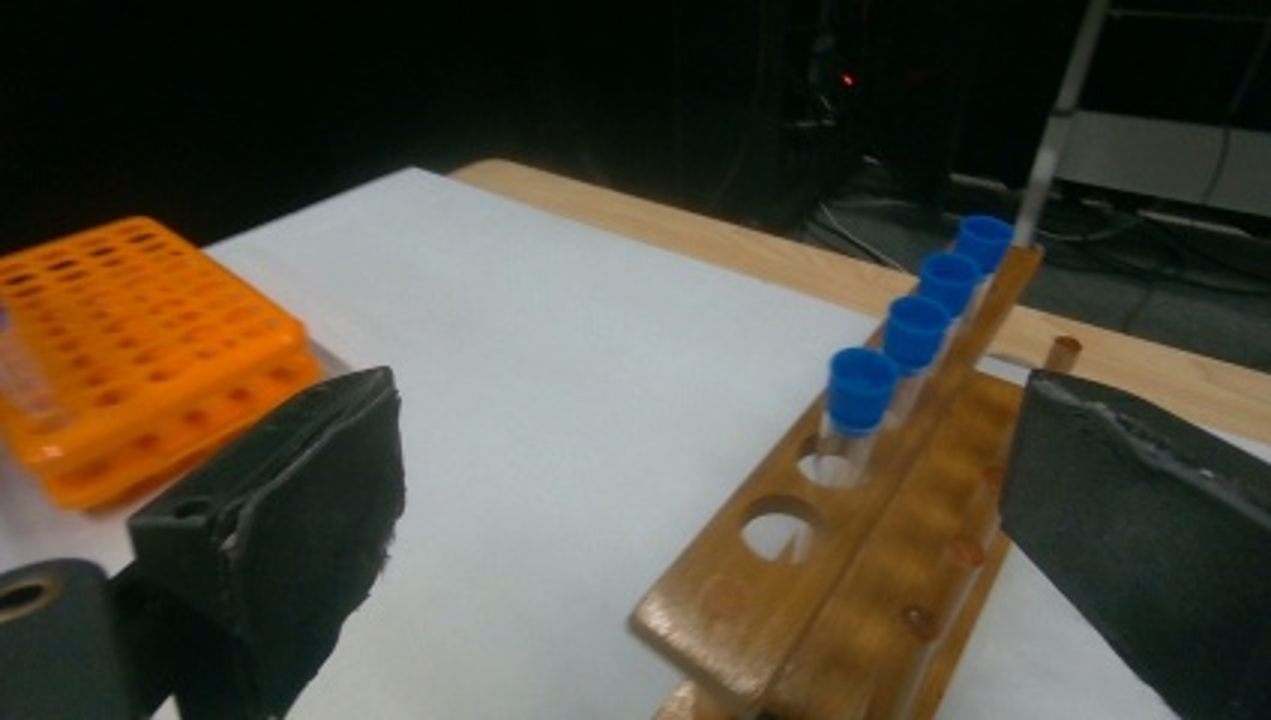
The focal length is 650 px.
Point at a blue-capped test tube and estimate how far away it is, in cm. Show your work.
Position in the image: (861, 367)
Endpoints: (825, 413), (878, 422)
Apparent span = sqrt((878 - 825)**2 + (422 - 413)**2) = 54 px
Real span ~ 1.3 cm
Distance = focal length * real span / apparent span = 650 * 1.3 / 54 = 15.6 cm
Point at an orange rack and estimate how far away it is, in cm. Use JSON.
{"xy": [151, 352], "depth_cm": 32.3}
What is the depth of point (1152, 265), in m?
1.60
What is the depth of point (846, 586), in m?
0.24
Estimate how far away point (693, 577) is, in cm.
16.1
